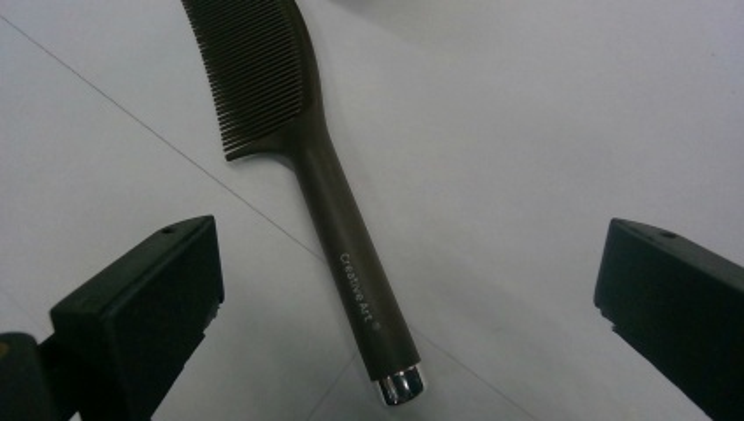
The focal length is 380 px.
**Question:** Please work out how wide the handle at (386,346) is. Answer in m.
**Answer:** 0.017 m

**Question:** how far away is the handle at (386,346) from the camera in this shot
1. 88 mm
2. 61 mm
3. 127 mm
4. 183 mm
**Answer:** 3. 127 mm

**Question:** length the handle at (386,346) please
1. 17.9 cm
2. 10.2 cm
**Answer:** 2. 10.2 cm

